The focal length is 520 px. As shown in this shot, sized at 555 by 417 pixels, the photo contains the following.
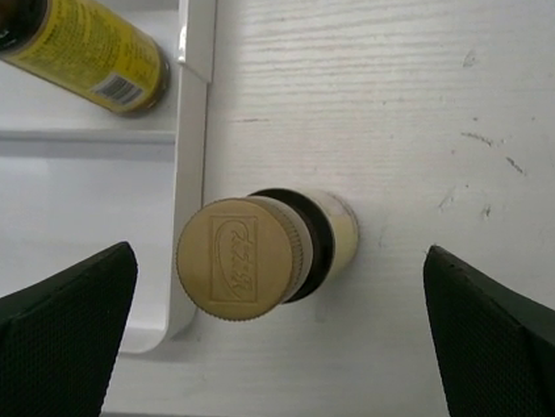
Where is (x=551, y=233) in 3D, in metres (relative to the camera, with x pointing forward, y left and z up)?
(0.240, -0.131, -0.012)

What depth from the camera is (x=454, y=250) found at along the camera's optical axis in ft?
0.817

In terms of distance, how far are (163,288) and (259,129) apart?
0.098 m

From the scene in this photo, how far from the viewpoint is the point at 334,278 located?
0.261 metres

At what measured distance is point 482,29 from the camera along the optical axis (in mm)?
247

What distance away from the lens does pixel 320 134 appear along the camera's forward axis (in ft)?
0.861

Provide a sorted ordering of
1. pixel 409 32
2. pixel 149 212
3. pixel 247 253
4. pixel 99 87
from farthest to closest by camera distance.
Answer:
pixel 149 212
pixel 409 32
pixel 99 87
pixel 247 253

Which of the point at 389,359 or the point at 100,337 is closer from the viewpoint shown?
the point at 100,337

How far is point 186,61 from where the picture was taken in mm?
234

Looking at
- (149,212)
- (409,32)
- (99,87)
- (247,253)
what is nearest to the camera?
(247,253)

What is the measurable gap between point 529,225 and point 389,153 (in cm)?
7.5

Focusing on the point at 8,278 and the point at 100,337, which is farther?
the point at 8,278

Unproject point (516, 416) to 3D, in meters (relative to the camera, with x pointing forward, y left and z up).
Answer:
(0.084, -0.040, -0.035)

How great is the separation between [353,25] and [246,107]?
69 mm

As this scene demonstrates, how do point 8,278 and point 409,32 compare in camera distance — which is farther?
point 8,278

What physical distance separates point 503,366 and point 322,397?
0.608 ft

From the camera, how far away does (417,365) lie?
0.252 meters

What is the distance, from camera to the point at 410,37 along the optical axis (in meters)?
0.254

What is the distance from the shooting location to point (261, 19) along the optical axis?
26.9 centimetres

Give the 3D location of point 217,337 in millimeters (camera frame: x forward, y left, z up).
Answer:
(272, 31, -67)

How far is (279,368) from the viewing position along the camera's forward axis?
0.872ft
